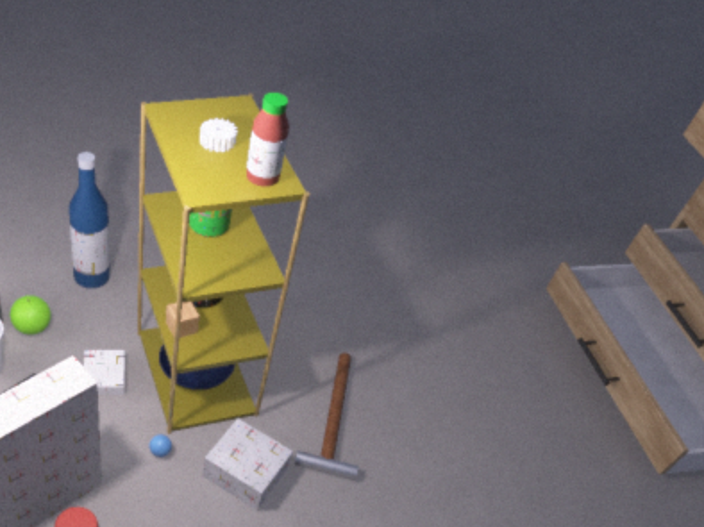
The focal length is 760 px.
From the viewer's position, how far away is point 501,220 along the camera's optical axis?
1997 mm

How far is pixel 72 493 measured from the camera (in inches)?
45.48

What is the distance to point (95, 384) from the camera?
1.027m

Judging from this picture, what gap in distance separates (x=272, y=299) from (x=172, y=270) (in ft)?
1.668

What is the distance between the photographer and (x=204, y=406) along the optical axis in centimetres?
136.7

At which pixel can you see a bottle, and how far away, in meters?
(90,227), 1.424 meters

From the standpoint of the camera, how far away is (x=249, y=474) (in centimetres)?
122.9

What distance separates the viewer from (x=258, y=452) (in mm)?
1264

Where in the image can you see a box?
(247,463)

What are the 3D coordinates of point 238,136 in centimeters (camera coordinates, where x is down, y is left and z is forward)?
(-18.3, 16.7, 112.0)

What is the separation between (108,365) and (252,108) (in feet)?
1.802

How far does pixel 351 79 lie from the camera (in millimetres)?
2357

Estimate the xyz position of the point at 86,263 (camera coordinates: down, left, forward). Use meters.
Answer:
(-0.004, 0.533, 1.483)

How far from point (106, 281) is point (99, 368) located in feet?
0.834

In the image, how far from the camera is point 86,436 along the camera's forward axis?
1.088 m
